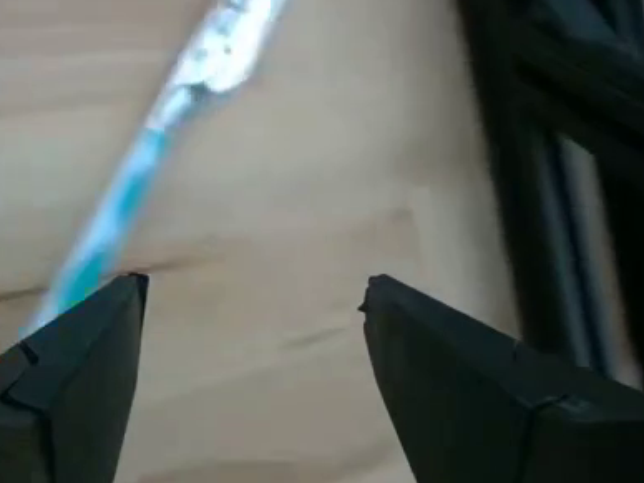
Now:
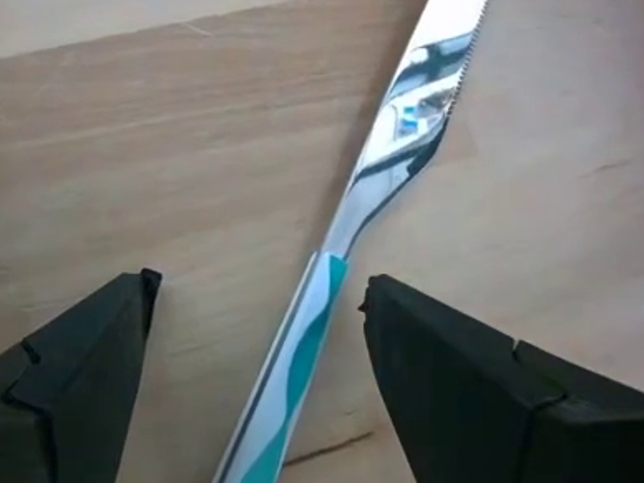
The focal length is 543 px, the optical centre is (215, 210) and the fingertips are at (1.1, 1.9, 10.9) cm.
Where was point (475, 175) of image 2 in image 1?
[267, 98]
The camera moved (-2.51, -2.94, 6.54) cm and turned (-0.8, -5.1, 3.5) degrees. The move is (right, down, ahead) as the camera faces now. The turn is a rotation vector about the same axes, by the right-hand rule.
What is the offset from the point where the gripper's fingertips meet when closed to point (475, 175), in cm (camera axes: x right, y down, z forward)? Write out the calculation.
Match in image 1: (267, 98)
Lens distortion: small
Corrected for the turn = (267, 98) rotated by (0.8, 5.1, -3.5) degrees = (309, 84)
Shift in x = 309 - 475 = -166 px
Pixels from centre = 309 - 215 = 94 px
Depth = (focal length * move right - pixels from centre * move ahead) / shift = (543 * (-2.51) - 94 * 6.54) / (-166) = (-1362.93 - 614.76) / (-166) = -1977.69 / (-166) = 11.9 cm
Right of the camera = (x - centre x) * depth / focal length = (475 - 215) * 11.9 / 543 = 5.7 cm
Down from the camera = (y - centre y) * depth / focal length = (175 - 210) * 11.9 / 543 = -0.8 cm
From the fingertips = (right, down, depth) - fingertips = (5.7, -0.8, 11.9) - (1.1, 1.9, 10.9) = (4.6, -2.7, 1.0) cm
Between the fingers? no
